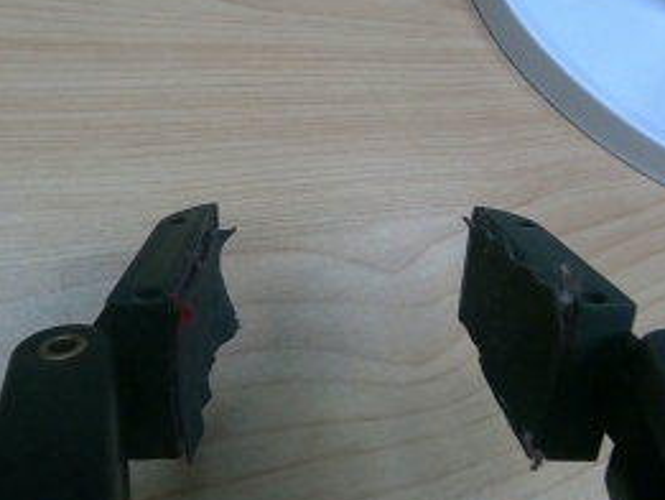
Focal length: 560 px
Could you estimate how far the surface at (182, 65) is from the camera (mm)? 164 mm
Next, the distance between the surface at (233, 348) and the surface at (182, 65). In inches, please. 3.6 in
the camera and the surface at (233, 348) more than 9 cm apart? yes
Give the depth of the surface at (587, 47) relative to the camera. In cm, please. 20.9 cm
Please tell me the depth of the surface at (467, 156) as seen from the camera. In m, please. 0.180 m
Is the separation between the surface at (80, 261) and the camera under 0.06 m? no
